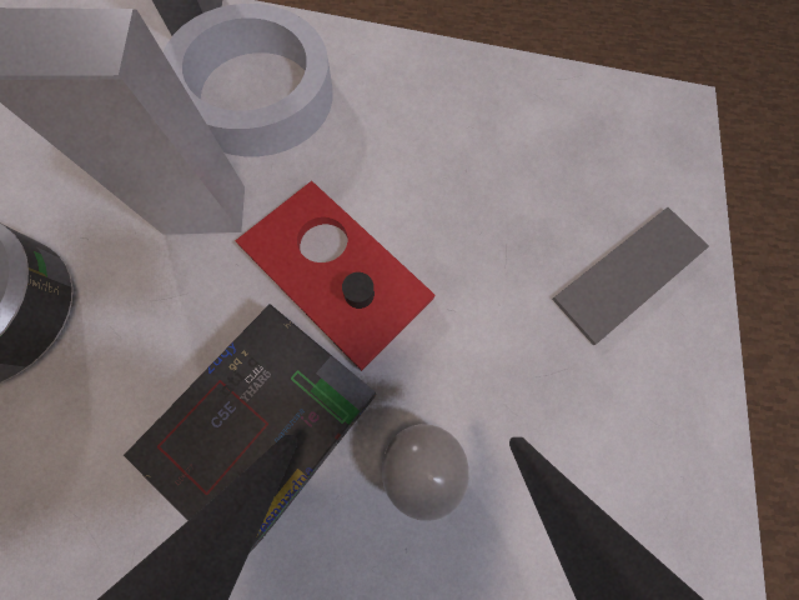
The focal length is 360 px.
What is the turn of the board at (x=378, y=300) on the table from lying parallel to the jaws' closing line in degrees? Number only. 44
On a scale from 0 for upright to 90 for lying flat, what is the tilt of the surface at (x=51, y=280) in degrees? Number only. 0
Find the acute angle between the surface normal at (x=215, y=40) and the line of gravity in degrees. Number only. 90
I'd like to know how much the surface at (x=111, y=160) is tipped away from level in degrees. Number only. 90
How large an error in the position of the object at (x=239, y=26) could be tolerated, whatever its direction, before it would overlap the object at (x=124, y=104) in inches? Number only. 1
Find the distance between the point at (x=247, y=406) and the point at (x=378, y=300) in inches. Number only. 3
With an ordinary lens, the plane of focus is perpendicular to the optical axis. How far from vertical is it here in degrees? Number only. 73
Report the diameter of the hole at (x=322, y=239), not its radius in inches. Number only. 1
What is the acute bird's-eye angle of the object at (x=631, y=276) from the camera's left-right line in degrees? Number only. 37
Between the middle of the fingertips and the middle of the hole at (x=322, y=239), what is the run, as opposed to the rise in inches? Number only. 4
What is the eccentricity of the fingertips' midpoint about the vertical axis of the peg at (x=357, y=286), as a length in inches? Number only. 3
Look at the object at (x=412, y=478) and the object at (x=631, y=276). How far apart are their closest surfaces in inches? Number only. 4
